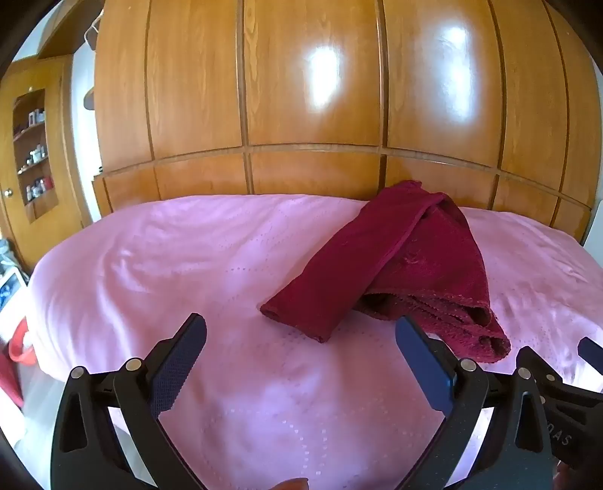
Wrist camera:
**Question:** Could you estimate how far the pink bedspread seen at 169,264 is from the camera, in metres? Just the number.
**Answer:** 0.330

**Question:** Can you tell how far the dark red fleecy garment seen at 407,264 is from the camera, in metres? Just the number.
**Answer:** 0.215

**Question:** 1 m — is the wooden panelled wardrobe seen at 312,113 closer than that to the camera? (Y/N)
**Answer:** Y.

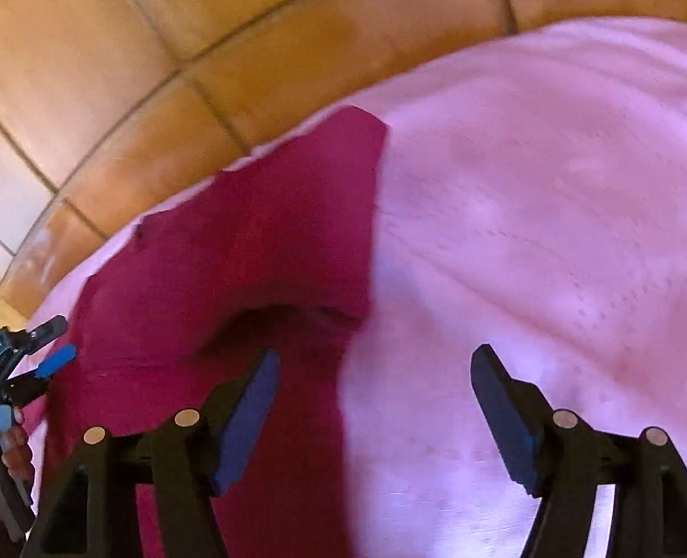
**Question:** Could you estimate how far the pink sheet seen at 596,225 is from the camera, in metres? Just the number.
**Answer:** 0.137

**Question:** Can you tell how far the spot at 510,209 is from the camera, in metres? Just the number.
**Answer:** 0.168

**Question:** 0.058 m — is the spot at 134,442 closer than that to the camera? (Y/N)
**Answer:** N.

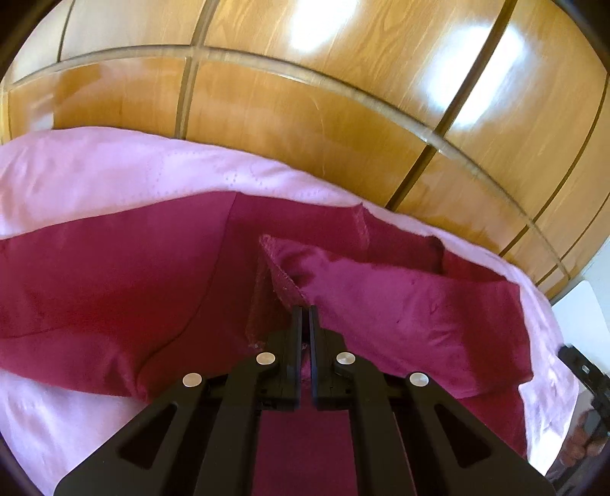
**Question:** Could you estimate how far the pink bedsheet seen at 114,179 is from the camera, in metres? Just the number.
**Answer:** 0.168

**Question:** Can you tell how far the folded sleeve seen at 400,305 is from the camera, in metres? Just the number.
**Answer:** 0.187

**Question:** 0.083 m — is the dark red garment seen at 114,290 closer than that to the camera? (Y/N)
**Answer:** N.

